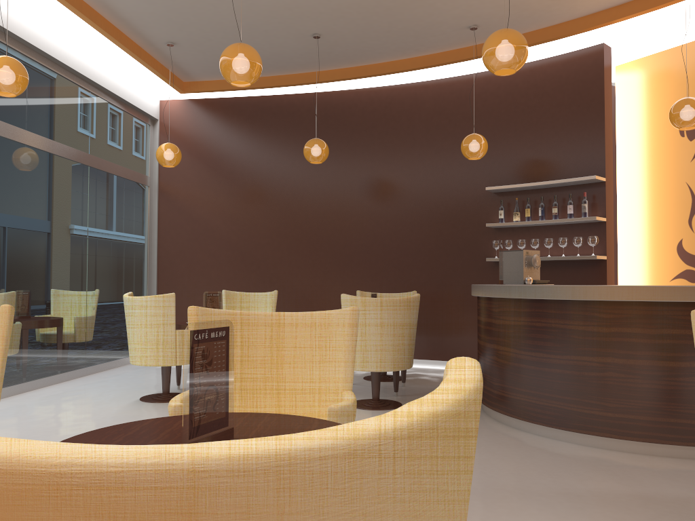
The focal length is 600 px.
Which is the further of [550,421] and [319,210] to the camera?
[319,210]

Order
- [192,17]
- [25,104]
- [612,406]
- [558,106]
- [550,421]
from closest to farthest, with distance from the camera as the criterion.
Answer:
1. [612,406]
2. [550,421]
3. [25,104]
4. [192,17]
5. [558,106]

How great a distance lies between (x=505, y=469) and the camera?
11.8ft

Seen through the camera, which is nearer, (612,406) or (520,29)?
(612,406)

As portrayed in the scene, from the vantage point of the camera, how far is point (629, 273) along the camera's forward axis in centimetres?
724

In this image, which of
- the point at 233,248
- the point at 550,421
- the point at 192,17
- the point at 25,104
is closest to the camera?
the point at 550,421

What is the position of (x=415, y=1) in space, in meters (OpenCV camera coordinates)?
(0.69, -2.66, 6.17)

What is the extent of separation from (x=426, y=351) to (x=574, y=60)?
3956 millimetres

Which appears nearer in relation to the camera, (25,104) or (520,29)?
(25,104)

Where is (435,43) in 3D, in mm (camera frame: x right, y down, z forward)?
(1062, -2621, 7275)

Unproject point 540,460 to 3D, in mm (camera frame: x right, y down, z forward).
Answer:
(1211, 1258, 3776)

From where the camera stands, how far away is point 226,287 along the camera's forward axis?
8.65m

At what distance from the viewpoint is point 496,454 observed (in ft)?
12.8

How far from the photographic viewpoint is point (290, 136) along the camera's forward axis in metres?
8.56

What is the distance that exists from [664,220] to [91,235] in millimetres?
6732

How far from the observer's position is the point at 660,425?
3848mm

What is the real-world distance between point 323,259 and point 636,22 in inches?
184

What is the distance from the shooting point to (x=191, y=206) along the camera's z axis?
345 inches

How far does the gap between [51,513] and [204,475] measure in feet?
0.39

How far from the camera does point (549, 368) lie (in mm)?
4294

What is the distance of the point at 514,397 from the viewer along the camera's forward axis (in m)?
4.57

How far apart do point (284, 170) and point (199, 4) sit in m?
2.77

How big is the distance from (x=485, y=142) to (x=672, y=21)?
7.49 ft
